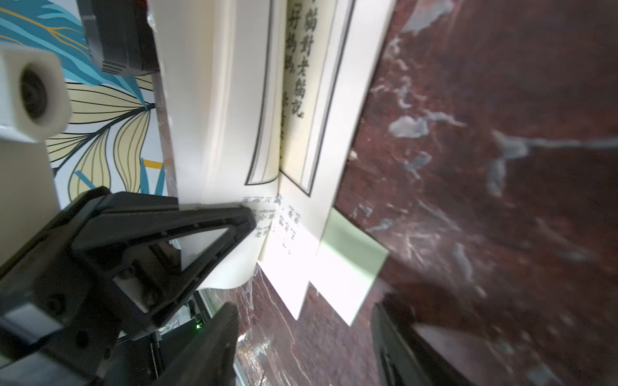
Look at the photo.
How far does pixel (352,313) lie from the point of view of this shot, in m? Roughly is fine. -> 0.11 m
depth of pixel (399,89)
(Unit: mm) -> 73 mm
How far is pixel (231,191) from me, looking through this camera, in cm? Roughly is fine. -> 13 cm
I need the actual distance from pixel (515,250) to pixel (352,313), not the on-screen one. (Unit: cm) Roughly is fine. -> 7 cm
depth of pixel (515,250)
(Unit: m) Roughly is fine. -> 0.06 m
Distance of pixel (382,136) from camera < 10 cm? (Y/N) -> Y
